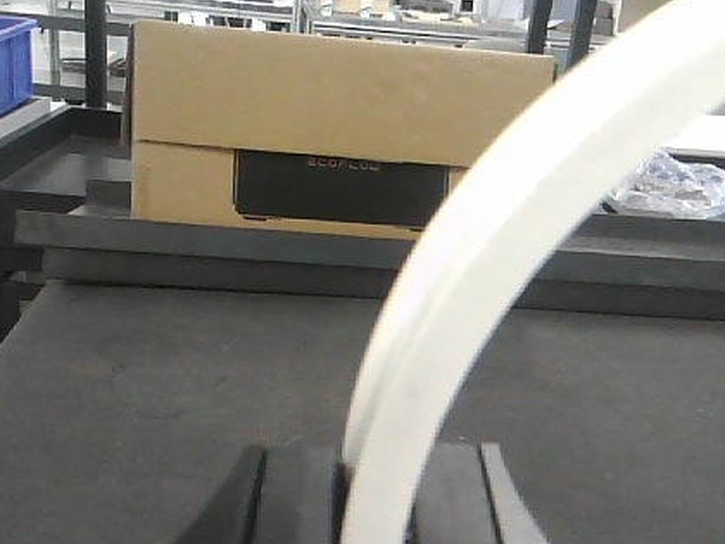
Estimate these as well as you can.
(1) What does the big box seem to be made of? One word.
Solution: Cardboard
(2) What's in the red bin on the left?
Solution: The bin on the left is blue, not red, and its contents can't be seen.
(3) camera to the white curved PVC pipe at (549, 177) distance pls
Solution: 0.080 m
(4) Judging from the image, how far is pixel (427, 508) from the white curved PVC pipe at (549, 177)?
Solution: 0.037 m
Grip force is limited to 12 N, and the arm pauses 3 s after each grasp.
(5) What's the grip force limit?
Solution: 12 N
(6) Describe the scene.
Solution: A curved white tube-like piece crosses the view above a dark, flat surface, with the gripper's fingers visible at the bottom. Behind it, a brown box with a black panel sits beyond a dark raised edge. Shelving, a blue bin and some clear plastic wrapping are also in view.
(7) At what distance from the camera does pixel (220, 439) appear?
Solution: 0.694 m
